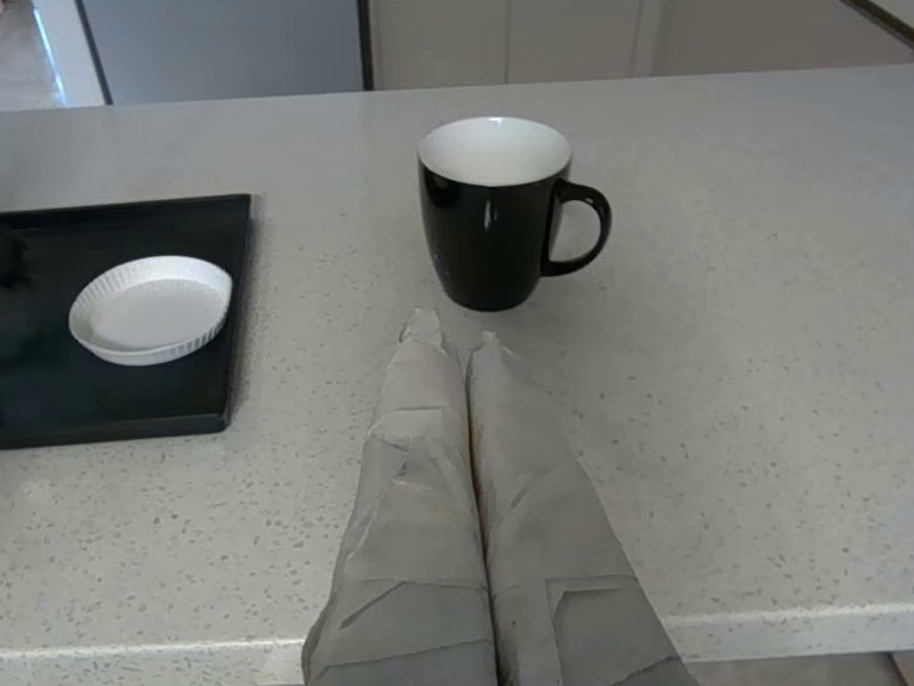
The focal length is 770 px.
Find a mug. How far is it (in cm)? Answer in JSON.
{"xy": [495, 189], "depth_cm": 41.1}
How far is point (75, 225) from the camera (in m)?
0.562
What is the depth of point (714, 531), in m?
0.368
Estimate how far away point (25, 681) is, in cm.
34.5
